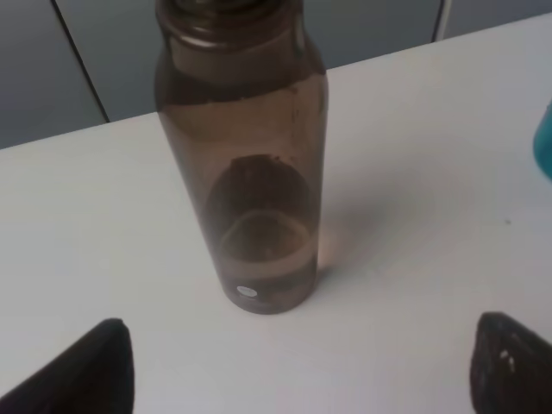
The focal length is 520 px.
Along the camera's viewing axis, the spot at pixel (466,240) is 332 mm out.
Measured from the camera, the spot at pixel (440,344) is 297 mm away.
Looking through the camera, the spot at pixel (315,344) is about 298 mm away.
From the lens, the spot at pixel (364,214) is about 344 mm away.
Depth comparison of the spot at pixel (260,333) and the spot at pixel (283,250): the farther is the spot at pixel (260,333).
